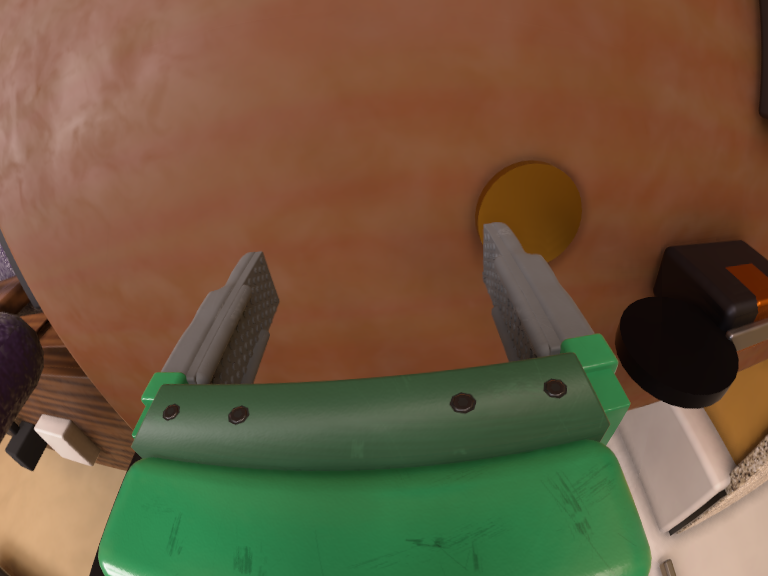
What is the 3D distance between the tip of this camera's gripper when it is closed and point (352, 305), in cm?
10.3

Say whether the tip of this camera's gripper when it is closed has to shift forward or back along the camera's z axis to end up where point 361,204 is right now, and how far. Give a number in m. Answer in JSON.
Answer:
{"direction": "forward", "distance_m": 0.056}

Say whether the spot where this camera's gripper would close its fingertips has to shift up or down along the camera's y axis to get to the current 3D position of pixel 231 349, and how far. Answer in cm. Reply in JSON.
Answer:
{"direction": "down", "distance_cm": 3.1}

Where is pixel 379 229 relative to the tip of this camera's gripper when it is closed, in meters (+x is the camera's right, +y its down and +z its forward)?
(0.001, -0.026, 0.066)

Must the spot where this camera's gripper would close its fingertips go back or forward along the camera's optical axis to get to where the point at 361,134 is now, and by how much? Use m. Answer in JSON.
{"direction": "forward", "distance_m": 0.032}

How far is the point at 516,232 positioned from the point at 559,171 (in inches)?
1.87

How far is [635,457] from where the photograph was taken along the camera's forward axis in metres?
0.67

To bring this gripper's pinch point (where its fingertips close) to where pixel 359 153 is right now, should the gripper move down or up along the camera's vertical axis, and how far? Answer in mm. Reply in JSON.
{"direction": "up", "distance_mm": 66}

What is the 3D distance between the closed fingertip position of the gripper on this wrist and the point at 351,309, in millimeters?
106

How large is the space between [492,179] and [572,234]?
2.68 inches

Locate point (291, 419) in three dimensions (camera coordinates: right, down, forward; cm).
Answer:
(-1.7, 2.4, 6.1)

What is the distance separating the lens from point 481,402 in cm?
5.9

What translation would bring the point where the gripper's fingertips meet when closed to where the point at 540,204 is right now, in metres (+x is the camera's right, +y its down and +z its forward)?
(0.100, -0.041, 0.046)

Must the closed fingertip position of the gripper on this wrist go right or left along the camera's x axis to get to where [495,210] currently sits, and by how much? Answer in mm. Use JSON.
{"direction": "right", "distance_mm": 71}

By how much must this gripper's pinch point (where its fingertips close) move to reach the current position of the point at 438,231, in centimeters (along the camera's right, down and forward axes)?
(3.8, -2.5, 6.6)

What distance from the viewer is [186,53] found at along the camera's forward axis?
0.496ft

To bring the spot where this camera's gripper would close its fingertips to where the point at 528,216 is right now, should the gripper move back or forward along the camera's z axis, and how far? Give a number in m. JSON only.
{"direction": "forward", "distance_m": 0.051}

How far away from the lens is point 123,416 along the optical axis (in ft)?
1.17

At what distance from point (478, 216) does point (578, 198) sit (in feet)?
0.22

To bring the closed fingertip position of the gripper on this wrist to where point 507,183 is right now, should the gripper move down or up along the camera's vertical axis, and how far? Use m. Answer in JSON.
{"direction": "up", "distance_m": 0.051}
